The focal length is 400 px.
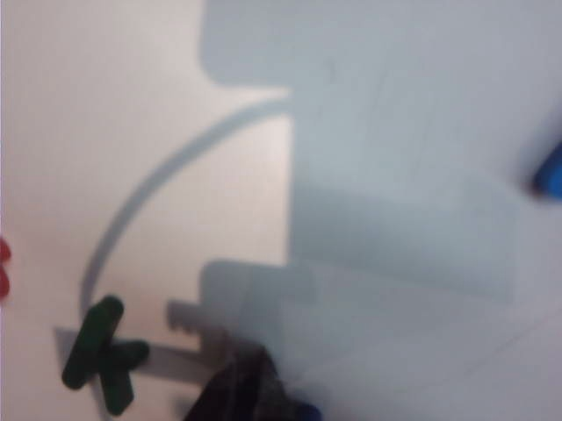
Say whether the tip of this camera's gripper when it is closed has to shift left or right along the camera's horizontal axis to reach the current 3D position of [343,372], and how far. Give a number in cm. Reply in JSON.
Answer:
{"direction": "right", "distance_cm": 2.3}

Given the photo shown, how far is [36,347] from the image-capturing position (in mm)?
114

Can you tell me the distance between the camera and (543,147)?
72mm

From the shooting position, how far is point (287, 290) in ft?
0.30

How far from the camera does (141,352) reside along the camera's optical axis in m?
0.11

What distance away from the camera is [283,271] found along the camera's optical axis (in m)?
0.09

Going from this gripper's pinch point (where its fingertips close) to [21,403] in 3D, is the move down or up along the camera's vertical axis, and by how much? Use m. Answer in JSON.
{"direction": "down", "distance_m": 0.023}

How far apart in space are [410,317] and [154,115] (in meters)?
0.07

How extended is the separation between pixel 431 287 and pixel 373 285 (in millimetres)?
12

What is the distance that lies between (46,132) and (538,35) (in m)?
0.10

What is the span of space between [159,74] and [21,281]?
0.07m

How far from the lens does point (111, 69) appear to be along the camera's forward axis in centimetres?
8.5

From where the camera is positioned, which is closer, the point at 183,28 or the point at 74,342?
the point at 183,28

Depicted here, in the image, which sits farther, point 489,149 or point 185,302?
point 185,302

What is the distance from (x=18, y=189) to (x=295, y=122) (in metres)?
0.07

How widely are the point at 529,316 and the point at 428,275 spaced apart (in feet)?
0.07

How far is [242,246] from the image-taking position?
90mm

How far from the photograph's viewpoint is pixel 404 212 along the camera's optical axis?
0.264ft

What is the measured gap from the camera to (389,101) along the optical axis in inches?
2.95

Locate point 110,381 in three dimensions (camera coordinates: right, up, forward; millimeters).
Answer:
(-48, -47, 109)

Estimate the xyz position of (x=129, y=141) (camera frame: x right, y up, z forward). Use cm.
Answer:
(-3.5, 1.5, 8.9)

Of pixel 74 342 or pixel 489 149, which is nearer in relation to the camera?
pixel 489 149

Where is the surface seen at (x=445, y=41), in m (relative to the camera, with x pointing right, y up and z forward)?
(0.028, 0.029, 0.070)

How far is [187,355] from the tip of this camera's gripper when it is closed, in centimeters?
1.8

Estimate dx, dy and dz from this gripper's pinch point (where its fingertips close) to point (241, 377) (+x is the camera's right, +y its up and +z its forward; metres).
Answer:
(-0.002, -0.003, 0.000)
